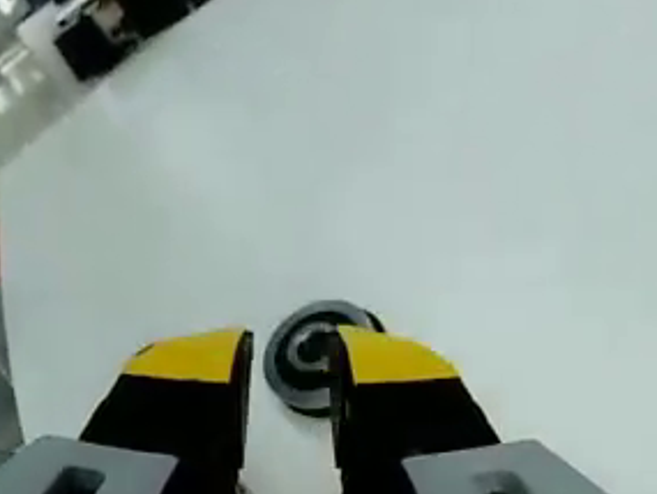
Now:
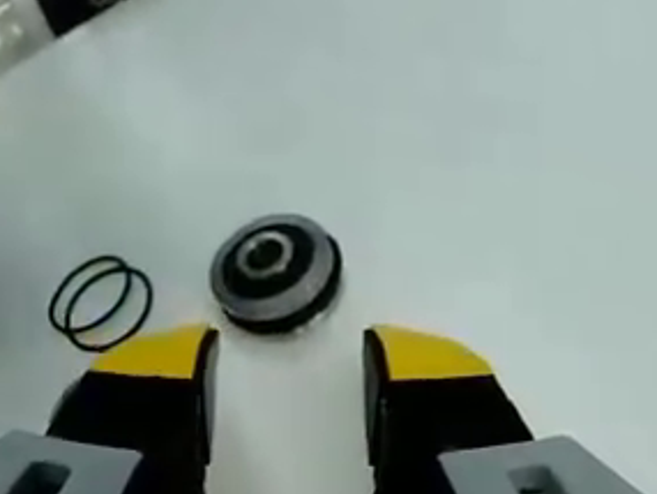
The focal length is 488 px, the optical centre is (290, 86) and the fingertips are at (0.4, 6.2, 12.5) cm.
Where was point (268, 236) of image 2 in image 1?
[314, 327]
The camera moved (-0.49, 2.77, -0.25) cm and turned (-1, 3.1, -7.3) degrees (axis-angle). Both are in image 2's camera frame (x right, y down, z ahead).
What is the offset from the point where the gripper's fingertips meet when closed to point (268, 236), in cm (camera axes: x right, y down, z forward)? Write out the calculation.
Same point in image 1: (314, 327)
Lens distortion: too large to triangulate
Estimated depth ~ 15.5 cm
Right of the camera = (x - centre x) * depth / focal length = (268 - 290) * 15.5 / 488 = -0.7 cm
Down from the camera = (y - centre y) * depth / focal length = (236 - 86) * 15.5 / 488 = 4.8 cm
Offset = (right, down, depth) - fingertips = (-0.7, 4.8, 15.5) - (0.4, 6.2, 12.5) = (-1.1, -1.4, 3.0) cm
If I closed now, would that point be between the fingertips? no
